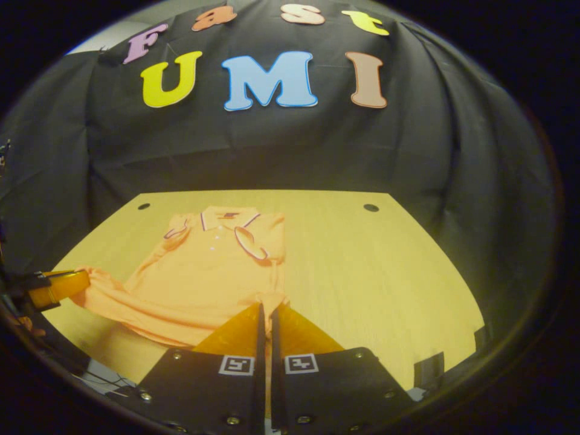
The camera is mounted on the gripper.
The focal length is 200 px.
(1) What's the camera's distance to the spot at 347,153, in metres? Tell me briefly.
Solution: 0.68 m, roughly.
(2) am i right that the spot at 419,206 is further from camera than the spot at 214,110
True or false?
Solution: true
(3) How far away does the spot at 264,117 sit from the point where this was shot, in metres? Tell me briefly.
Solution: 0.62 m.
